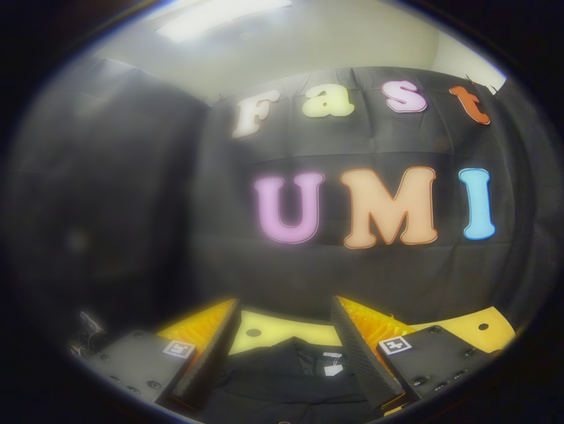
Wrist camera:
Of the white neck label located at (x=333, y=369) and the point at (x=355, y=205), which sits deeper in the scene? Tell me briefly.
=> Farther: the point at (x=355, y=205)
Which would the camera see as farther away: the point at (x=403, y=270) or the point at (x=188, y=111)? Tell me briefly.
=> Probably the point at (x=188, y=111).
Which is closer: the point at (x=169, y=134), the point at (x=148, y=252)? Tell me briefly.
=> Should be the point at (x=148, y=252).
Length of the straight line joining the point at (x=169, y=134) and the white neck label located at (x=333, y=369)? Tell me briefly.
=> Just about 1263 millimeters.
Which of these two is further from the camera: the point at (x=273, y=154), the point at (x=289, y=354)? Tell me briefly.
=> The point at (x=273, y=154) is deeper.
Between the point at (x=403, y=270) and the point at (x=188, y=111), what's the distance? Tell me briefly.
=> The distance is about 1381 millimeters.
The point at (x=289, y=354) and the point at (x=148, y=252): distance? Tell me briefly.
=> Around 737 millimeters.
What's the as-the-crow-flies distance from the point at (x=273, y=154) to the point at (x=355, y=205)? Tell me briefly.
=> It's about 415 millimeters.
